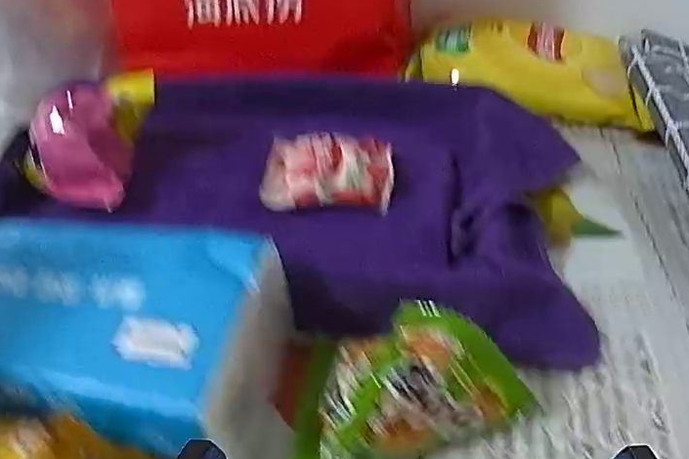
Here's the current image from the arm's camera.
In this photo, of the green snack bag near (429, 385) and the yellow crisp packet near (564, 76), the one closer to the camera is the green snack bag.
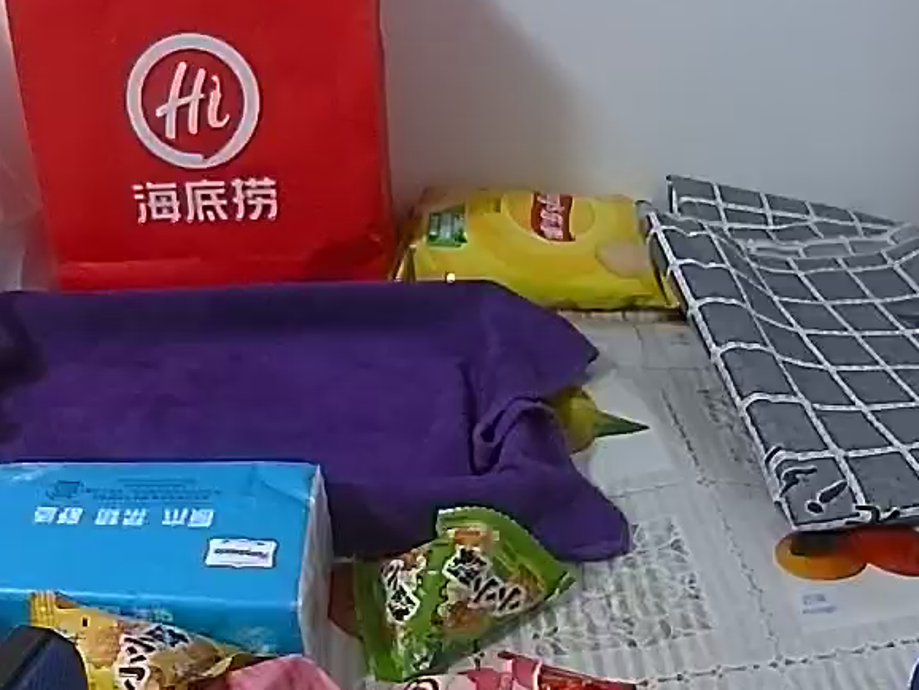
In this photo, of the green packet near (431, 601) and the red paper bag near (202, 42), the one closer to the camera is the green packet.
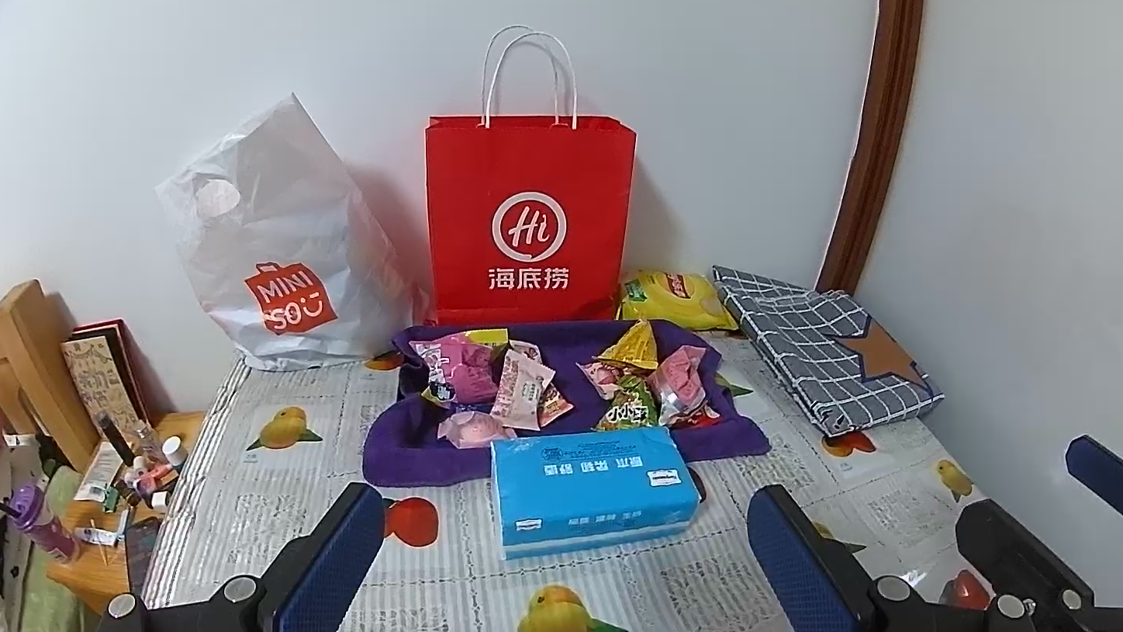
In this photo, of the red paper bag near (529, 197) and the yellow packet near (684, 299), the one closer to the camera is the red paper bag.
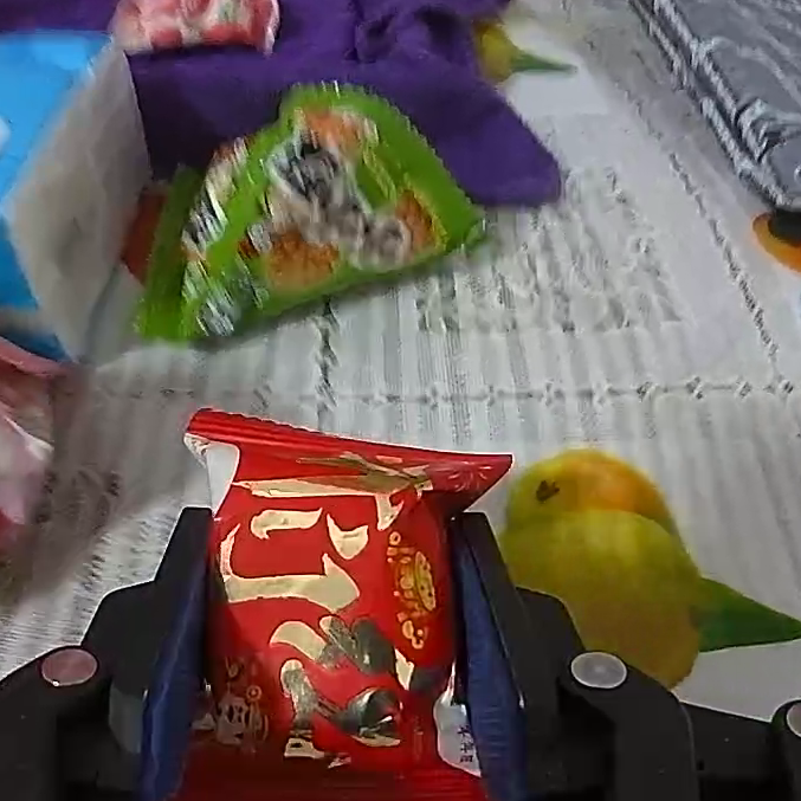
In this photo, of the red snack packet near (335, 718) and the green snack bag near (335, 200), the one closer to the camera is the red snack packet.
